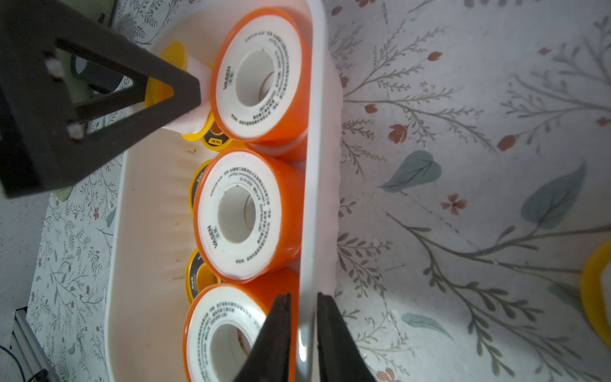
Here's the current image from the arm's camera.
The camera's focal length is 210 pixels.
Query: Tell me whether the spot at (363, 334) is closer to the camera than the spot at (342, 51).
A: No
B: Yes
Result: B
Query: Determine the distance from the spot at (363, 334) to the spot at (429, 70).
A: 15.7 centimetres
B: 22.5 centimetres
Result: A
Query: How far back from the lens is the spot at (395, 267)?
A: 7.8 centimetres
B: 21.3 centimetres
C: 12.9 centimetres
Result: C
Query: Checking: how far is the spot at (429, 70) from my camera right now?
A: 5.6 centimetres
B: 13.1 centimetres
C: 8.5 centimetres
Result: B
Query: Estimate the real-world distance between the spot at (378, 228) and the spot at (226, 110).
A: 6.1 centimetres
B: 12.1 centimetres
C: 23.9 centimetres
Result: B
Query: I'm checking: the spot at (226, 110) further than 7 centimetres from the camera?
A: Yes
B: No
Result: A
Query: the depth at the spot at (378, 228)?
A: 6.6 centimetres
B: 13.5 centimetres
C: 9.5 centimetres
Result: B
Query: The spot at (342, 51) and the spot at (395, 267): distance?
A: 14.5 centimetres
B: 27.9 centimetres
C: 53.8 centimetres
D: 103.7 centimetres
Result: A
